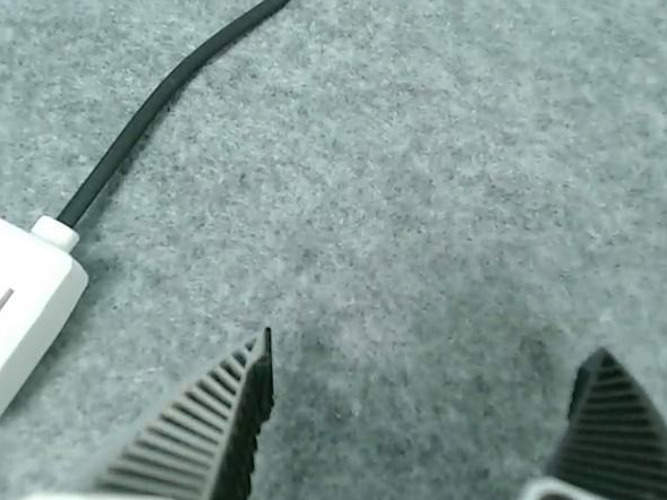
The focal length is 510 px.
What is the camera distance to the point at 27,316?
0.127 meters

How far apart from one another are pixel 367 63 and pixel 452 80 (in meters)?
0.033

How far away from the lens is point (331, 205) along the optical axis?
6.78 inches

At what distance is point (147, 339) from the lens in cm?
14.9

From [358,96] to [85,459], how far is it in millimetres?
146

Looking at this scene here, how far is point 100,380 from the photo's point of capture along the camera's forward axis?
0.468 ft

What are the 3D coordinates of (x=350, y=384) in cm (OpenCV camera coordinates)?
(0.5, 4.1, 15.4)

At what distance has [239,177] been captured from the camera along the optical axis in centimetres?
17.1

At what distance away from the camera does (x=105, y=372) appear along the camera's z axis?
0.144m

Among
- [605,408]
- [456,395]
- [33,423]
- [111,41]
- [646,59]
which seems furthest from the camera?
[646,59]

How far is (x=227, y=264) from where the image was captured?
0.526 ft

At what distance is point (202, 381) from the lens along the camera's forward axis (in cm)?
10.0

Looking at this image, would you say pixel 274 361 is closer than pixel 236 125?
Yes

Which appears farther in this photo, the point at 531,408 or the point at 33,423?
the point at 531,408

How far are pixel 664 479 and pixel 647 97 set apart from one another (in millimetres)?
184

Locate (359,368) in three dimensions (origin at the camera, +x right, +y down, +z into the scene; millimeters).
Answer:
(8, 36, 156)

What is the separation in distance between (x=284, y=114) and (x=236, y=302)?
0.070 meters

